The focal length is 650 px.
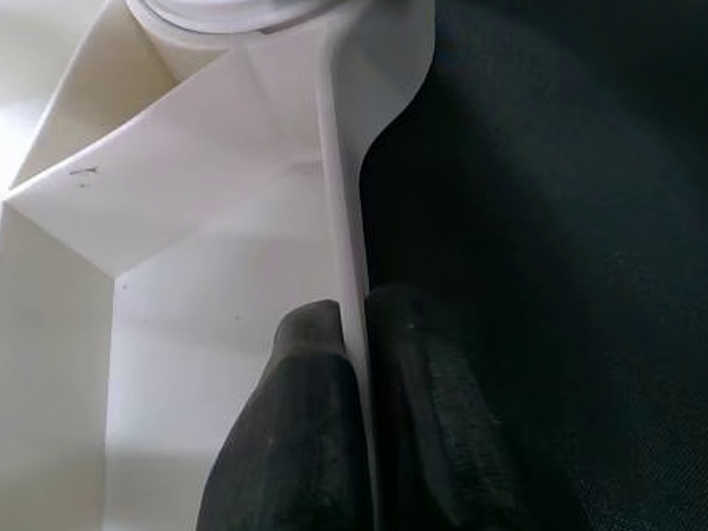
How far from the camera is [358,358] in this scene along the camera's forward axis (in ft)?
0.253

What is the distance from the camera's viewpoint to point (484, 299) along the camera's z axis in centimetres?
11.4

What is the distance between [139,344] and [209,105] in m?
0.048

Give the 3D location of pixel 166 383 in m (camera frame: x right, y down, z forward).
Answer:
(-0.035, 0.022, 0.117)

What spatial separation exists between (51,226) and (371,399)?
0.082 meters

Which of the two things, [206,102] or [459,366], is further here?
[206,102]

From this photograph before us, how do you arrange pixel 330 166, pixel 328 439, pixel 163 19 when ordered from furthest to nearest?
pixel 163 19 → pixel 330 166 → pixel 328 439

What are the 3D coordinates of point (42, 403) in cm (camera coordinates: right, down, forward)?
(-5.6, 2.5, 11.2)

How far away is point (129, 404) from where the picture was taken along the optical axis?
118mm

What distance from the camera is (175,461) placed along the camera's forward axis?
4.35 inches

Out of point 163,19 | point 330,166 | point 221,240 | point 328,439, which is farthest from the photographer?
point 221,240

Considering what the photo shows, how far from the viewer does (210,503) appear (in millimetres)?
64

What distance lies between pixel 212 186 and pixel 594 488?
89 millimetres

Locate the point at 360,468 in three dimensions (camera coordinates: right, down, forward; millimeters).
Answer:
(1, 19, 62)

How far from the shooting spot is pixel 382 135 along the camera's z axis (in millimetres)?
129

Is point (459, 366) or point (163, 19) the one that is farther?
point (163, 19)

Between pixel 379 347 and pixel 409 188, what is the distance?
0.182 feet

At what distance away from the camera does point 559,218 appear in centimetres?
11.9

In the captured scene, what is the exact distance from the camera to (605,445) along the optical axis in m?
0.102

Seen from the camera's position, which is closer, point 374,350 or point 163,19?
point 374,350

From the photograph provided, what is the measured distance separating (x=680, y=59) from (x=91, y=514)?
0.137m

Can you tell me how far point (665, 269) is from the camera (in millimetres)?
112
